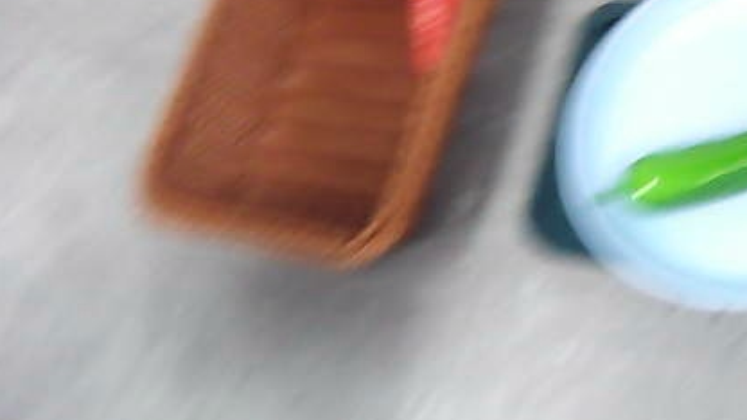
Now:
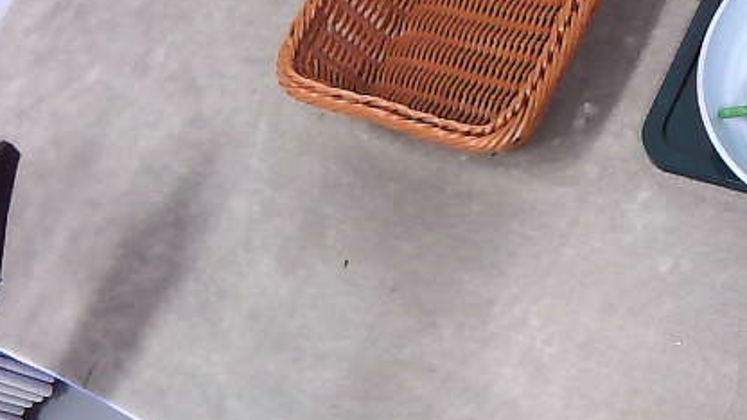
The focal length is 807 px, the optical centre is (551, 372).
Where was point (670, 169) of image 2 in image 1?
[557, 255]
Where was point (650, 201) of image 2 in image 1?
[541, 291]
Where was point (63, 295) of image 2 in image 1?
out of view
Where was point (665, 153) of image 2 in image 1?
[550, 238]
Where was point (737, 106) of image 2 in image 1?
[613, 187]
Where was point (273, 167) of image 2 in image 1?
[154, 290]
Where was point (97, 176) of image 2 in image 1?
out of view
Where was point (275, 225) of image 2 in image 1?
[162, 352]
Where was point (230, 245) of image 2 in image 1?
[118, 378]
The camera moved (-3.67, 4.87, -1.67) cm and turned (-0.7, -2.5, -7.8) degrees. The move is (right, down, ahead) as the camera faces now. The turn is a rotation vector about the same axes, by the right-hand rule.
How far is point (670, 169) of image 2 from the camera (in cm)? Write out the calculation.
In image 1: (557, 255)
Lens distortion: small
Corrected for the turn = (557, 255) rotated by (0.7, 2.5, 7.8) degrees = (609, 249)
Disparity in y = 249 - 169 = 80 px
Pixels from centre = 249 - 372 = -123 px
Depth = (focal length * move down - pixels from centre * move ahead) / disparity = (807 * 4.87 - (-123) * (-1.67)) / 80 = (3930.09 - 205.41) / 80 = 3724.68 / 80 = 46.6 cm
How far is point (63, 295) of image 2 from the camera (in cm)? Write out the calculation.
In image 1: out of view, so can't triangulate
Depth ~ 60.5 cm
